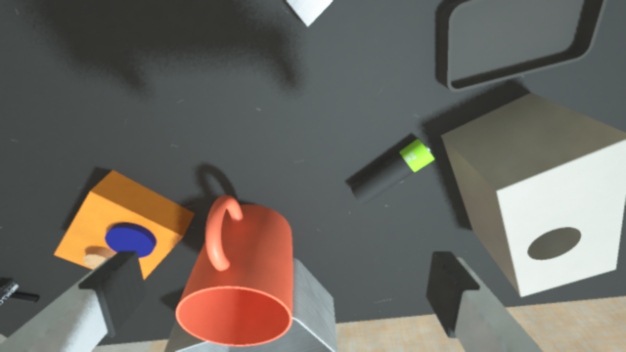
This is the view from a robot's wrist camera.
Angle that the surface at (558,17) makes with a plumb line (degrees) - 90 degrees
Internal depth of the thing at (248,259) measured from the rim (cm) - 8.4 centimeters
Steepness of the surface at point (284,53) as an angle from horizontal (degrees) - 0 degrees
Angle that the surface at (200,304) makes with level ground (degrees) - 89 degrees
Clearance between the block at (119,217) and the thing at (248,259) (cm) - 1.9 centimeters
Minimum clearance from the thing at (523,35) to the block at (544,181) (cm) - 2.2 centimeters
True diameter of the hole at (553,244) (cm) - 3.5 centimeters
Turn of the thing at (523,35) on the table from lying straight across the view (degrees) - 15 degrees
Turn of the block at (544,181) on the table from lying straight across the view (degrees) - 60 degrees
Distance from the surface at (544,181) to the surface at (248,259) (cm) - 19.9 centimeters
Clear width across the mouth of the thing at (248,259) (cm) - 8.4 centimeters
